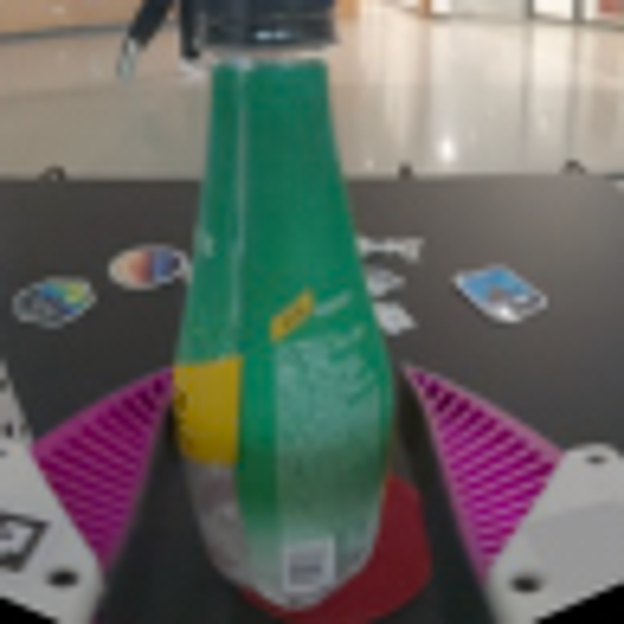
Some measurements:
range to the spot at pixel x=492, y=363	0.32 m
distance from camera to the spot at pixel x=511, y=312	0.36 m
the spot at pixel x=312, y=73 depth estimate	0.11 m
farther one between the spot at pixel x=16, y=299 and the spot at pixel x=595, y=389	the spot at pixel x=16, y=299
